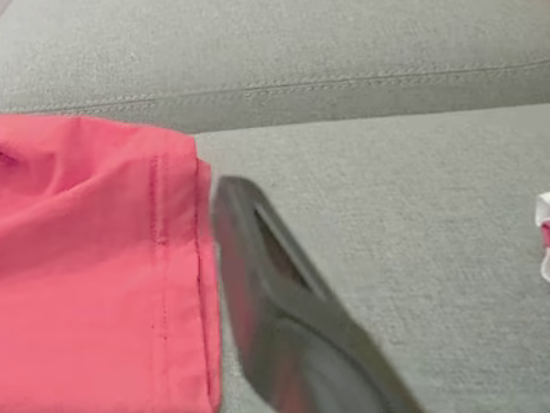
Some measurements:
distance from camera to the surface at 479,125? 0.403 metres
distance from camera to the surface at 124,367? 0.226 metres
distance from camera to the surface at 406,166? 0.358 metres
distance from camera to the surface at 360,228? 0.305 metres
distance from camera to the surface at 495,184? 0.338 metres
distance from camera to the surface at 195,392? 0.218 metres
